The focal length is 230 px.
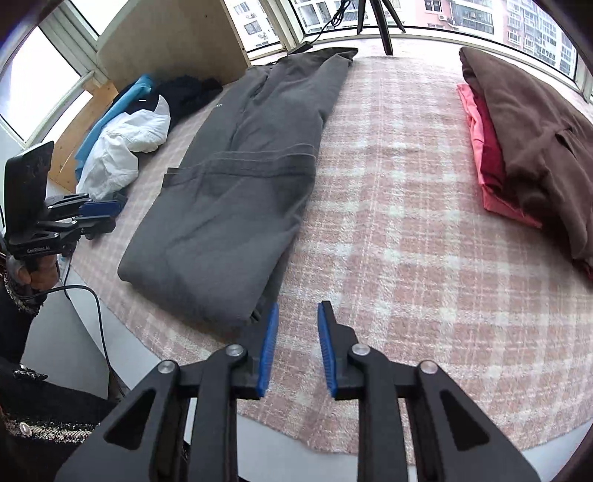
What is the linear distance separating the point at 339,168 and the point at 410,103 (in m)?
0.14

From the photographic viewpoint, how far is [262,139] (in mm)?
232

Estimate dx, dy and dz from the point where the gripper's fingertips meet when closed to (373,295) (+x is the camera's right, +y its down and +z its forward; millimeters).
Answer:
(50, -5, 14)

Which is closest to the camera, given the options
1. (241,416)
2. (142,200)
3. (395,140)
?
(241,416)

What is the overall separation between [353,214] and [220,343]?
14.7 cm

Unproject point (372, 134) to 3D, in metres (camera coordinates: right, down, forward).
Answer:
(0.077, -0.116, 0.204)

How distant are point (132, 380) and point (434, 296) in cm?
31.3

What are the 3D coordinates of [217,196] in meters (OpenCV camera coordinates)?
(-0.079, -0.051, 0.215)

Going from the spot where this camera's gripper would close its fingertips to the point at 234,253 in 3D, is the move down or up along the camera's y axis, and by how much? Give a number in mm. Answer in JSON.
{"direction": "up", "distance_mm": 32}

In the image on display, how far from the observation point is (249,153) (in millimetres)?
215

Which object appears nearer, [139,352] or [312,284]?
[312,284]

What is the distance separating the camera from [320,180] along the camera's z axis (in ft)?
0.65

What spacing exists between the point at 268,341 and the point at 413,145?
20.5cm

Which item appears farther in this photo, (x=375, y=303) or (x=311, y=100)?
(x=311, y=100)

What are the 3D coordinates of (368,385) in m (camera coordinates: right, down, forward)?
(0.022, 0.043, 0.059)

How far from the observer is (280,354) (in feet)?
0.48

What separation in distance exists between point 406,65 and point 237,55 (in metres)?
0.36

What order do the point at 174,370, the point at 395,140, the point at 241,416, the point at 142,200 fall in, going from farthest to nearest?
the point at 142,200, the point at 395,140, the point at 241,416, the point at 174,370

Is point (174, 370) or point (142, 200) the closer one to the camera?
point (174, 370)

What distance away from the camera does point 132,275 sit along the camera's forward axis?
0.706 feet

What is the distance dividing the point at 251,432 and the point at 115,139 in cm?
53.4

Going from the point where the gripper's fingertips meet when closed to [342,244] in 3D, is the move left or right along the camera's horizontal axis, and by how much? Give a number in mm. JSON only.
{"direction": "right", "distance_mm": 32}

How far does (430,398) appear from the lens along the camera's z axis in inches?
1.93

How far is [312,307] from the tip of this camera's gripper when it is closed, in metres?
0.03

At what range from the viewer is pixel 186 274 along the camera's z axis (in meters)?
0.18

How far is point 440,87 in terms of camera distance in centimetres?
20.6

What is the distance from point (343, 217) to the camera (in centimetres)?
17.5
